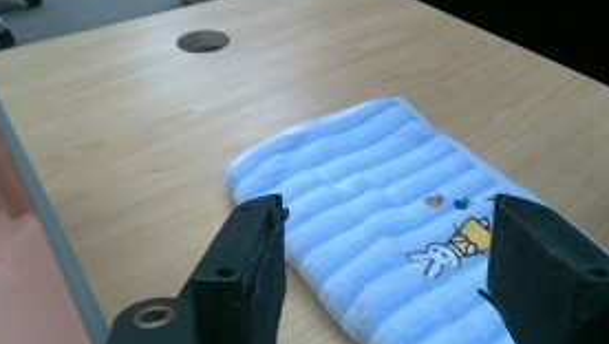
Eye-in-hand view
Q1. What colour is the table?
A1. The table is a light wood brown.

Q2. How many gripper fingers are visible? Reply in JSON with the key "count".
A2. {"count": 2}

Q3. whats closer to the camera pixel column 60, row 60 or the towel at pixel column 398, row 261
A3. towel at pixel column 398, row 261

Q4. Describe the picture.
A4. A folded, ribbed blue towel with a cartoon rabbit on it lies on a light wooden table, with two black gripper fingers in the foreground and a pink object at the left edge.

